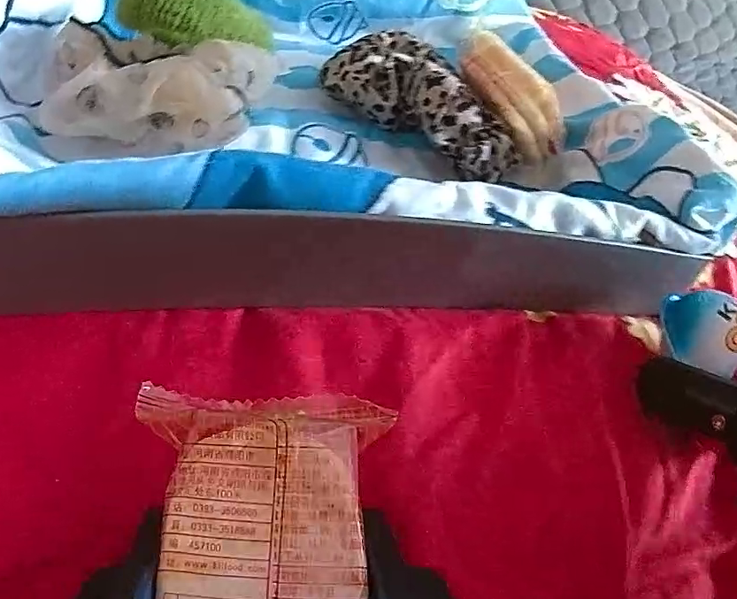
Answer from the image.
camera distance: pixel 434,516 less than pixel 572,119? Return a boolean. true
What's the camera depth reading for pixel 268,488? Estimated at 94 millimetres.
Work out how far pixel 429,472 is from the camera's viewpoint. 136 millimetres from the camera.
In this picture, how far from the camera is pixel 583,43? The depth is 442 millimetres.
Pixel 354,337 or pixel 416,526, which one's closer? pixel 416,526
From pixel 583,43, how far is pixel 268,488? It's about 497 millimetres.
